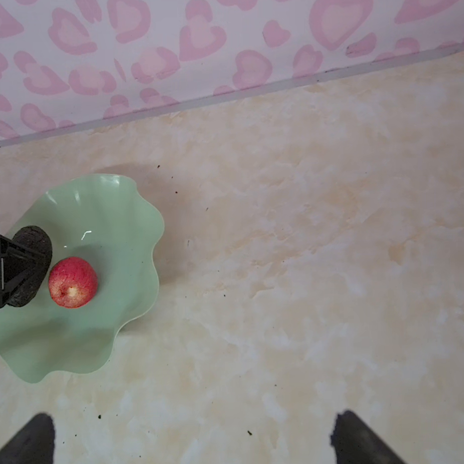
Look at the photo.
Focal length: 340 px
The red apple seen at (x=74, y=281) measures 53 mm across.
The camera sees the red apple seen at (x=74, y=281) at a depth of 373 mm.
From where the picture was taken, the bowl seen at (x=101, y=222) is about 435 mm away.
